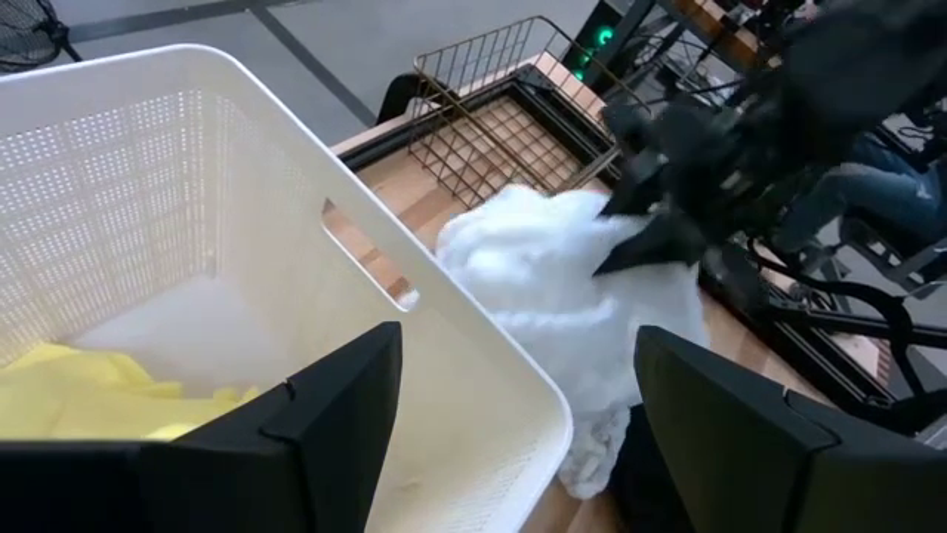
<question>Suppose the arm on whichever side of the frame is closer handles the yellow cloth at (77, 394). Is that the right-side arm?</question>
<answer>no</answer>
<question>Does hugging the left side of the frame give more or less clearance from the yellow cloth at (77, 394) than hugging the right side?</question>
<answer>less</answer>
